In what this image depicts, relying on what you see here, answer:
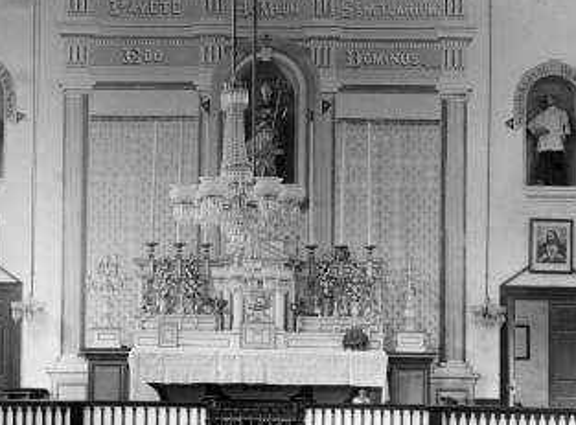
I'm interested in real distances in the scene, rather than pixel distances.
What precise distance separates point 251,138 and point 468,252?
2977mm

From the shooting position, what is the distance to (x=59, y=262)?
61.8 feet

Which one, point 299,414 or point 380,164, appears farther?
point 380,164

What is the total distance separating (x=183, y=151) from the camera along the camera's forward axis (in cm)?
1899

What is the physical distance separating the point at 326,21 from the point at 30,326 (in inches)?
205

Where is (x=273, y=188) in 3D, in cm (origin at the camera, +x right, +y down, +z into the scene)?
(-14, -23, 1495)

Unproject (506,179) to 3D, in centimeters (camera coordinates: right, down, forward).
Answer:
(267, -41, 1907)

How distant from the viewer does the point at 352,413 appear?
1378cm

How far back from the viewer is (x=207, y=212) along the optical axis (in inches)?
578

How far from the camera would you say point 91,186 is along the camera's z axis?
18917 millimetres

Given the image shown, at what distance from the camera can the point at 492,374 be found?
1875 centimetres

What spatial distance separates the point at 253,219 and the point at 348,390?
2.81 metres

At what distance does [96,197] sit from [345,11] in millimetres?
3850

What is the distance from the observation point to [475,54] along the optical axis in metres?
19.2

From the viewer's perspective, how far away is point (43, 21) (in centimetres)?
1916

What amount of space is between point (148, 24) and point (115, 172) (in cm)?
187

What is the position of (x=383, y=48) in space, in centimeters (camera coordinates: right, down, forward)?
(119, -203, 1920)

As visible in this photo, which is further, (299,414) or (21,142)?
(21,142)

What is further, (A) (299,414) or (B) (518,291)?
(B) (518,291)

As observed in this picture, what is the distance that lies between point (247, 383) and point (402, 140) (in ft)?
13.5

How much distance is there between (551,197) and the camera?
19.0m
